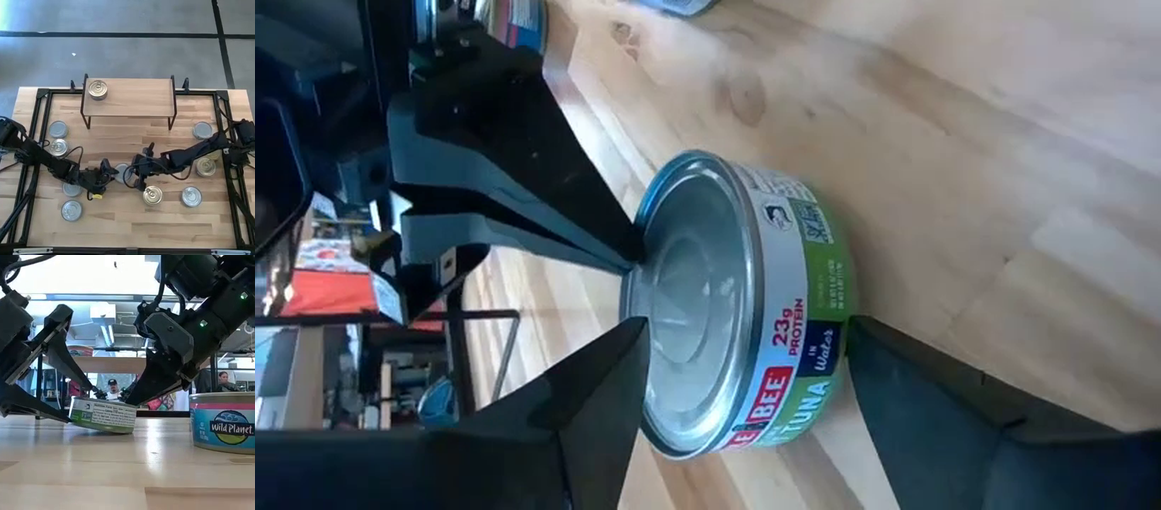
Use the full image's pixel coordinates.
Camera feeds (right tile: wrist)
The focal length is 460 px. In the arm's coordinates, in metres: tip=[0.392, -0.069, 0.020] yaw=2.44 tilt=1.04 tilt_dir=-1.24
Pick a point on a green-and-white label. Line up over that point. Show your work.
Green-and-white label: at (823, 291)
Spot straight below the gripper: (754, 339)
Gap right in the picture: about 0.011 m
Gap up in the picture: about 0.012 m
Picture right, in the arm's axes = (cos(yaw), sin(yaw)) = (cos(2.44), sin(2.44)) = (-0.764, 0.645)
Picture up, in the arm's axes = (-sin(yaw), cos(yaw)) = (-0.645, -0.764)
Move = gap right * picture right + gap up * picture up = 0.011 * (-0.764, 0.645) + 0.012 * (-0.645, -0.764) = (-0.016, -0.002) m
New position = tip + move = (0.392, -0.069) + (-0.016, -0.002) = (0.376, -0.071) m
Length of the move = sqrt((-0.016)^2 + (-0.002)^2) = 0.016 m
Lined up before the move (within 0.02 m)? 0.016 < 0.02, so yes
